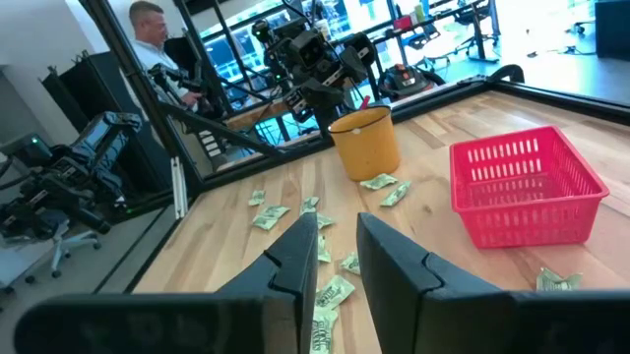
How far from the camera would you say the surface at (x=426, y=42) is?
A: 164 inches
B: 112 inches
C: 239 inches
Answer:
A
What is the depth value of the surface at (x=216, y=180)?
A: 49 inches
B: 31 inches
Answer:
B
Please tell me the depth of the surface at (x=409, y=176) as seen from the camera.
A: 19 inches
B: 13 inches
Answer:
A
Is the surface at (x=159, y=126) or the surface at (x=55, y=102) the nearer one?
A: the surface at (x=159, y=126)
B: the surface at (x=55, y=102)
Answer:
A
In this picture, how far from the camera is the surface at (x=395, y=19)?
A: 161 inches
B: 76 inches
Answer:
A
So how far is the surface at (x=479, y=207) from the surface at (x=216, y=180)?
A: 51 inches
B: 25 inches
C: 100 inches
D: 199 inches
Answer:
B
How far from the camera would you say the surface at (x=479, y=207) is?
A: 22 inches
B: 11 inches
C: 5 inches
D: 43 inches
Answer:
B
